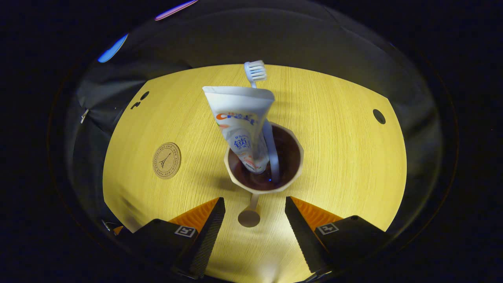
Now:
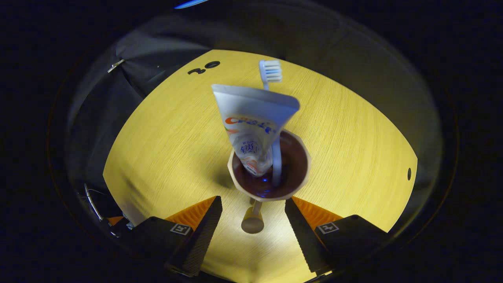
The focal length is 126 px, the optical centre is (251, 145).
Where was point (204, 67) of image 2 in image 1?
[140, 100]
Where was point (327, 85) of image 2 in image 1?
[222, 72]
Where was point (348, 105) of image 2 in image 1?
[243, 78]
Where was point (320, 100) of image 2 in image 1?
hidden
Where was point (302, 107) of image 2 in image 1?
[192, 101]
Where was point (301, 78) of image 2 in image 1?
[198, 77]
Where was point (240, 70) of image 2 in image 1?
[158, 93]
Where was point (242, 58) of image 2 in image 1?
[161, 82]
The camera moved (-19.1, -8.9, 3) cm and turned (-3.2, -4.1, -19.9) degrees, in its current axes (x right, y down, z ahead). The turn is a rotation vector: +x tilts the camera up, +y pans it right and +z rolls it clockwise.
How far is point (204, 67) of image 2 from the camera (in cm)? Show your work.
Same point in image 1: (140, 100)
Lens distortion: too large to triangulate
Estimated depth ≈ 32.9 cm
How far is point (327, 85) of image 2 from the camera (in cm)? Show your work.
Same point in image 1: (222, 72)
Lens distortion: too large to triangulate
Estimated depth ≈ 27.8 cm
